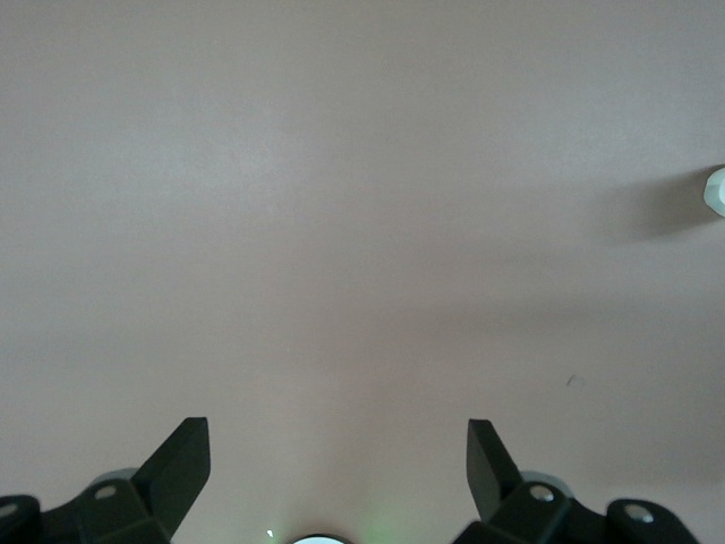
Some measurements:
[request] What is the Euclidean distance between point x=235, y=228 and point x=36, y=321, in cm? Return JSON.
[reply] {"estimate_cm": 32.9}
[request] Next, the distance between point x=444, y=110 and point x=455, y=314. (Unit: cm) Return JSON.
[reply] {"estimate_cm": 27.8}
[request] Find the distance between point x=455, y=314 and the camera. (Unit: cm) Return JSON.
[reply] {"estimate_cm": 62.6}
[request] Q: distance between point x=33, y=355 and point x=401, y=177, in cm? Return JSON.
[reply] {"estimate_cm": 59.9}
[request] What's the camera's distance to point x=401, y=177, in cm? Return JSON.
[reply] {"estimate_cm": 59.2}
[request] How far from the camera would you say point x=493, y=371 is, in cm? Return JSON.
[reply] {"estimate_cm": 64.1}
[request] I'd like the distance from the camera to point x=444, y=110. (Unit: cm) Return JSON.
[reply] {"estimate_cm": 57.6}
